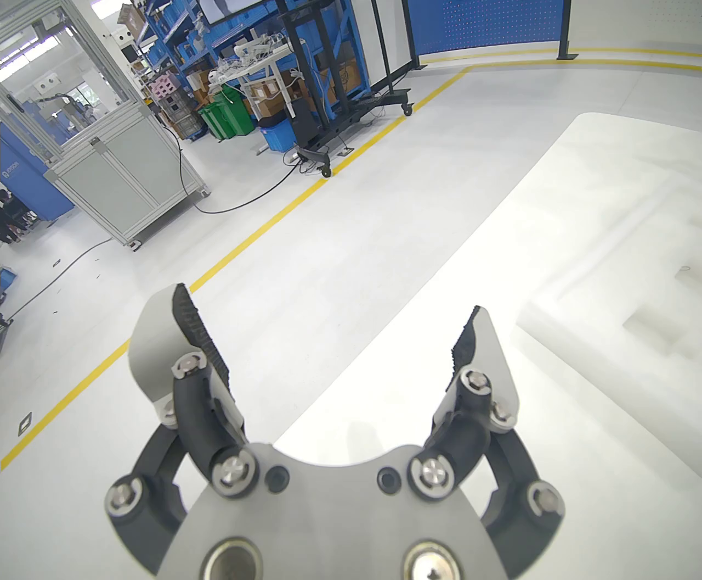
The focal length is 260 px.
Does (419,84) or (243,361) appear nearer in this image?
(243,361)

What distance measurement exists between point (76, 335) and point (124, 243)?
90.0 centimetres

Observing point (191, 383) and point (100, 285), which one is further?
point (100, 285)

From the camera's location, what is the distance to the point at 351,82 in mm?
2544

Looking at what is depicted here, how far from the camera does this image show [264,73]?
2.18 metres

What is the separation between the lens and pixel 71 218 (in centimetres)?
401.7

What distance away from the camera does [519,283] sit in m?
0.32

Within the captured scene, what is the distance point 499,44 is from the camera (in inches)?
89.74

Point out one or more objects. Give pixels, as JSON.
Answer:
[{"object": "foam tray", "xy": [630, 262]}]

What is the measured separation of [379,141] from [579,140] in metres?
1.89

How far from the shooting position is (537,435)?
223mm

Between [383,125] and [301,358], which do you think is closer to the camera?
[301,358]

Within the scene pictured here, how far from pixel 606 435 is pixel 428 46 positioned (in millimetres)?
3907

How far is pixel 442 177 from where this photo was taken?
1512mm

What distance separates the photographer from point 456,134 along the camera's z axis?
1.76 metres

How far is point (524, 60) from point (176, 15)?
4012 mm

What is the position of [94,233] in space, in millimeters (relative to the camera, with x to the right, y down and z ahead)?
(-2962, -760, 3072)

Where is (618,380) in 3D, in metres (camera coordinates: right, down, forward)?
(0.259, 0.078, 0.220)
